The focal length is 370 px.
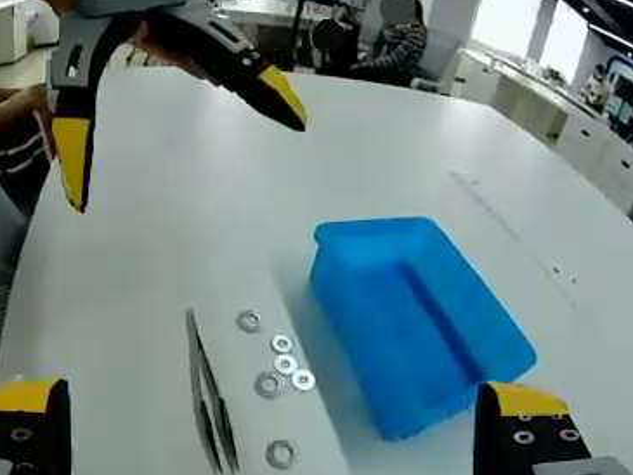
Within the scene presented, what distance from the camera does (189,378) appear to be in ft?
0.70

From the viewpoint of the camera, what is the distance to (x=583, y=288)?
1.327ft

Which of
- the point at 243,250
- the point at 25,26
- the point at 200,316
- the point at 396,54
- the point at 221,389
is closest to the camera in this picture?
the point at 221,389

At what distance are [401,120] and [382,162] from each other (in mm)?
234

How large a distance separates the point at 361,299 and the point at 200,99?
485 mm

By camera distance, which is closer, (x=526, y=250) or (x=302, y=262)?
(x=302, y=262)

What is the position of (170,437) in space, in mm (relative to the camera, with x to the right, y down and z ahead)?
(-82, 119, 179)

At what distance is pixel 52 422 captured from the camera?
0.07 m

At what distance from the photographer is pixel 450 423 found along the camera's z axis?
0.752 feet

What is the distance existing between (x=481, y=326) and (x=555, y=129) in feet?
11.88

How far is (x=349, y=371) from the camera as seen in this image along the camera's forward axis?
0.25 m

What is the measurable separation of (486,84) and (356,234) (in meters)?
3.24

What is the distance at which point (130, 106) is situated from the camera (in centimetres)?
49.6

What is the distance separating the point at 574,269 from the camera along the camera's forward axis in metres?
0.43

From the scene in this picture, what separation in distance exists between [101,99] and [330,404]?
568mm

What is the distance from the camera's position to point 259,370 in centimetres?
23.2

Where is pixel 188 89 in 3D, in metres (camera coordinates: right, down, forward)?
(-0.229, -0.270, 0.598)

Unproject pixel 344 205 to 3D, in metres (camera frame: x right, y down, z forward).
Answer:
(0.031, -0.036, 0.411)

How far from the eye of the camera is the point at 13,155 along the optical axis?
1.858ft

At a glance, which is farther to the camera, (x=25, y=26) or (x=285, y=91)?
(x=25, y=26)

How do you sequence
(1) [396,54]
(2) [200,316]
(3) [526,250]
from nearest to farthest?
1. (2) [200,316]
2. (3) [526,250]
3. (1) [396,54]

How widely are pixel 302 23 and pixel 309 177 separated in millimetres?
2004

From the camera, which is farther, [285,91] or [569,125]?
[569,125]
